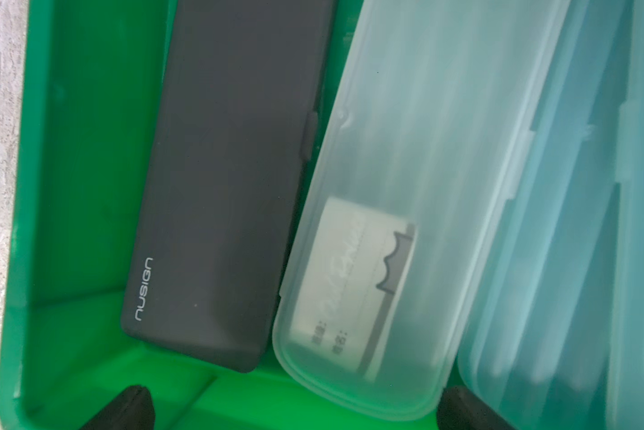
Operator: my fingertips and the black case near (250, 36): how far apart? Reply in plain English.
Robot: The black case near (250, 36) is located 132 mm from the end effector's fingertips.
